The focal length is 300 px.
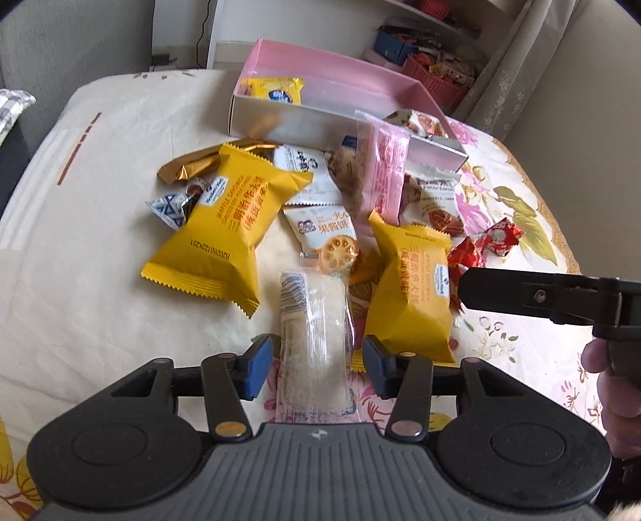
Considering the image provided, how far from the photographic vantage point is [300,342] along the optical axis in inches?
5.75

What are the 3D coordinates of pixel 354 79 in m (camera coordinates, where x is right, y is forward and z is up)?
(0.053, 0.363, 0.277)

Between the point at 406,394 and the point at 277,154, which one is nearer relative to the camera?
the point at 406,394

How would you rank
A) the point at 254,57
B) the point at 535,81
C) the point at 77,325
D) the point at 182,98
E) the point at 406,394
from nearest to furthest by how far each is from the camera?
the point at 406,394
the point at 77,325
the point at 182,98
the point at 254,57
the point at 535,81

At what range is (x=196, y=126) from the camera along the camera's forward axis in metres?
0.240

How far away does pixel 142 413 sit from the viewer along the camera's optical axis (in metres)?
0.058

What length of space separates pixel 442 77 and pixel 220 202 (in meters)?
0.973

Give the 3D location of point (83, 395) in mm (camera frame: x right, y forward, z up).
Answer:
(-130, 116, -69)

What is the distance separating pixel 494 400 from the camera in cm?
6.4

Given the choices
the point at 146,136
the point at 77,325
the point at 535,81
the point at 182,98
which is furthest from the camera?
the point at 535,81

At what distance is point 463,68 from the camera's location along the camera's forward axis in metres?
0.737

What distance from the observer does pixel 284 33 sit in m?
0.870

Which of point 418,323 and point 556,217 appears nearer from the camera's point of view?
point 418,323

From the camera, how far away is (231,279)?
153 millimetres

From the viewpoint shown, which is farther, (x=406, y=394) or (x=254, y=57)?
(x=254, y=57)

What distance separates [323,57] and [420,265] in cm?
33.3

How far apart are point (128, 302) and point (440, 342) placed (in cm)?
19.0

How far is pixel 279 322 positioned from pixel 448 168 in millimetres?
244

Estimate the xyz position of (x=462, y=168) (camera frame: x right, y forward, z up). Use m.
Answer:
(0.193, 0.348, 0.137)

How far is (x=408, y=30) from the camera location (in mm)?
813

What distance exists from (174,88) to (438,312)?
0.342 metres

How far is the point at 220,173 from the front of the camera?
16.7 cm

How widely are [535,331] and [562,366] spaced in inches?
2.60
